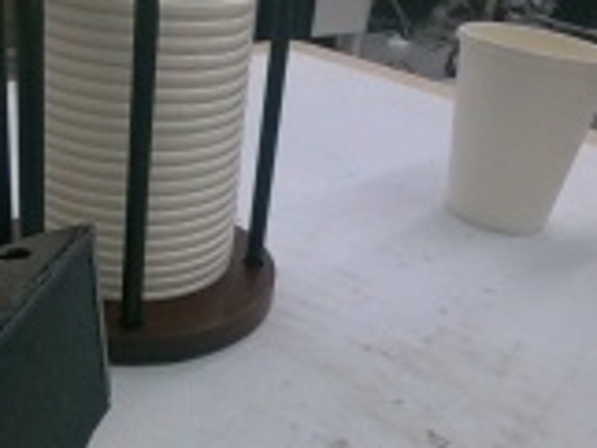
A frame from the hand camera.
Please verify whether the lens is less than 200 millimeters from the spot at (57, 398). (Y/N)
Y
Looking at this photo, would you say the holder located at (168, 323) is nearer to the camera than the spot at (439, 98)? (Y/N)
Y
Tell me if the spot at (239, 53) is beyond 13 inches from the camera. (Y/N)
N
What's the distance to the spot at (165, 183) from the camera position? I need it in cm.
26.1
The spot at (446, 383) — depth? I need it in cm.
27.6
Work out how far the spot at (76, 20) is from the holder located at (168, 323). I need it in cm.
9.9
